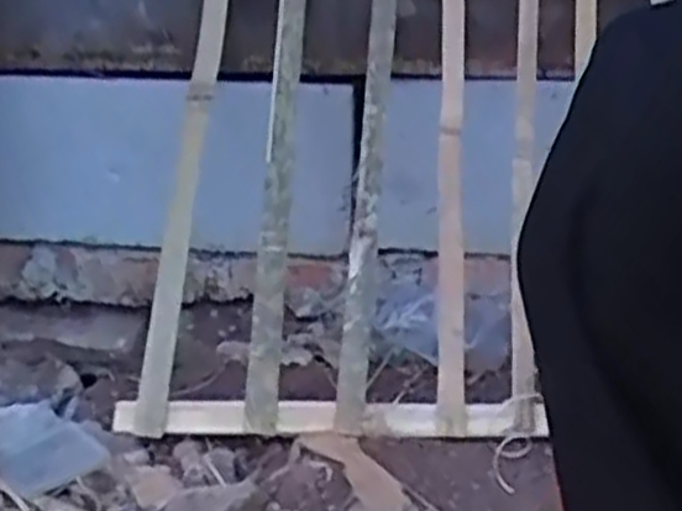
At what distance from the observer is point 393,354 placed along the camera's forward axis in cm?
105.1

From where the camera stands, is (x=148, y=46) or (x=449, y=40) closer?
(x=449, y=40)

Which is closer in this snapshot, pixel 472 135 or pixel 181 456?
pixel 181 456

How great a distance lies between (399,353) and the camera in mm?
1056

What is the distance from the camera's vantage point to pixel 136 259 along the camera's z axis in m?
1.16

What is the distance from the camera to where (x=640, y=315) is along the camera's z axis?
0.23 m

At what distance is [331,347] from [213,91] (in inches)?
12.03

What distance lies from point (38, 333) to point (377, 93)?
0.51 metres

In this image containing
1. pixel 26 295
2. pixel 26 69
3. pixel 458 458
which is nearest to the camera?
pixel 458 458

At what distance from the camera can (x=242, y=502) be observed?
0.74 metres

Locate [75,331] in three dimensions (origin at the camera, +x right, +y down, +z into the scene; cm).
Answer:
(-32.1, 9.2, 116.0)

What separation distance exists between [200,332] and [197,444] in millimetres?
305

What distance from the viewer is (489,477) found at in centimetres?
79.7

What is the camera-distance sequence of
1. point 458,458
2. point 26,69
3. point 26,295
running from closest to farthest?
point 458,458
point 26,69
point 26,295

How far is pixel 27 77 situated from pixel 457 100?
0.47 meters

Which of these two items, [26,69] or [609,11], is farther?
[26,69]

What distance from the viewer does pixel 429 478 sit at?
793 millimetres

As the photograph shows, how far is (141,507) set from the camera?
30.69 inches

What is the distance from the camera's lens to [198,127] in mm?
955

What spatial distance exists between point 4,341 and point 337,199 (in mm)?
423

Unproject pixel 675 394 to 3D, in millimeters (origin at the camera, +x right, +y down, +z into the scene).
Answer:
(80, 33, 230)

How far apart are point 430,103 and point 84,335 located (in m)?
0.50

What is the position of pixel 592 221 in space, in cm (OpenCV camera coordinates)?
(6.2, -0.8, 23.7)
